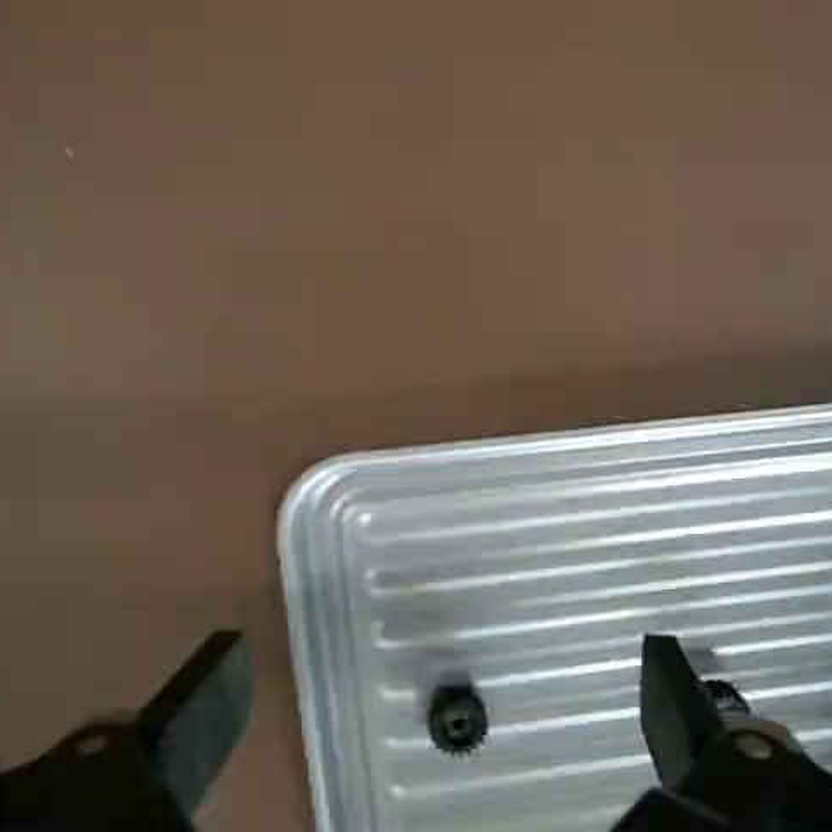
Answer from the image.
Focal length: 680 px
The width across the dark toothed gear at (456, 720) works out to 22mm.
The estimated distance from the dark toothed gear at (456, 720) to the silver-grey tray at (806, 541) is 149mm.
